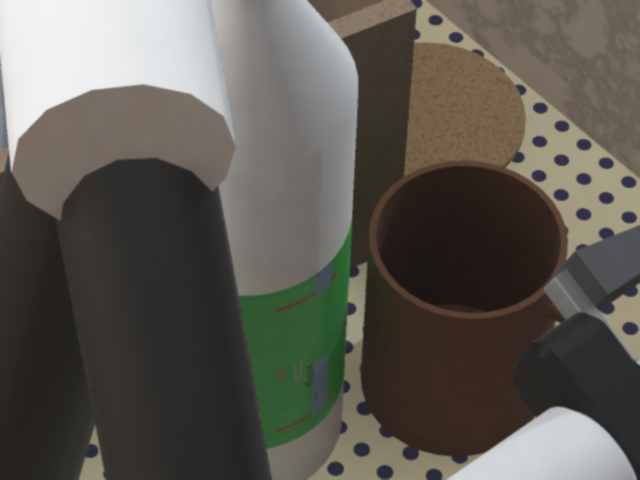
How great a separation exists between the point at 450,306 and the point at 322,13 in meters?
0.153

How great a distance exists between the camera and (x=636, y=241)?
74.4 cm

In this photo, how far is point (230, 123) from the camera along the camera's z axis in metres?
0.624

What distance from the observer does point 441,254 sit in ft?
3.500

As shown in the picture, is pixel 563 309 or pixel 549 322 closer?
pixel 563 309

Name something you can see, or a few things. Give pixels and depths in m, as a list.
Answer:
- mug [456, 265]: 1.074 m

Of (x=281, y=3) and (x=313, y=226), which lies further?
(x=313, y=226)

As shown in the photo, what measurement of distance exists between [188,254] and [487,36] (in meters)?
0.879

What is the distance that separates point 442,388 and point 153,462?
38.9 cm

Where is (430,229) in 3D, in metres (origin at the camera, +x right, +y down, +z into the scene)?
(0.050, -0.005, 1.049)

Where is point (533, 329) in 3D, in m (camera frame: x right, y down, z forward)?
(0.092, 0.038, 0.991)

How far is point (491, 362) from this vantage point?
0.994 m

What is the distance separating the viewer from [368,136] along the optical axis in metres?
1.041

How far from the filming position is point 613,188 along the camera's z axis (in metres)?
1.149

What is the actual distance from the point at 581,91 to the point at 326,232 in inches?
21.95

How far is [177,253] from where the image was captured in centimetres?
62.6

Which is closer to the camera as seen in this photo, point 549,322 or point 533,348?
point 533,348

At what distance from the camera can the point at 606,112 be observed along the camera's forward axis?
1423 millimetres
